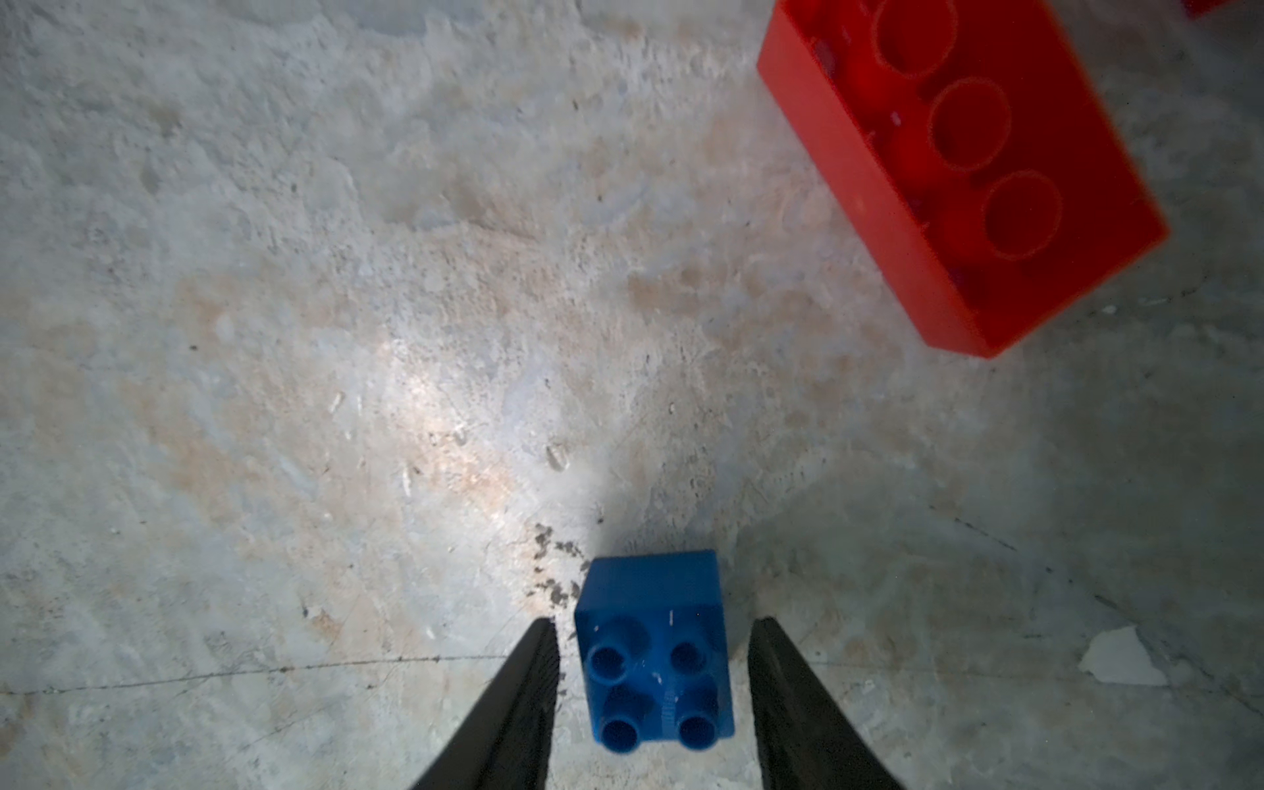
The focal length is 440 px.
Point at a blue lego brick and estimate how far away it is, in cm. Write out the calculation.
Pixel: (652, 607)
Edge pixels: (583, 660), (726, 647)
Apparent span = √((726 - 583)² + (660 - 647)²) = 144 px
Actual span ≈ 2.8 cm
Distance from the camera = focal length · actual span / apparent span = 440 · 2.8 / 144 = 8.6 cm
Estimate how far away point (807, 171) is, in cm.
9.3
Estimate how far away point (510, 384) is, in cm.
10.6
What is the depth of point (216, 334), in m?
0.108
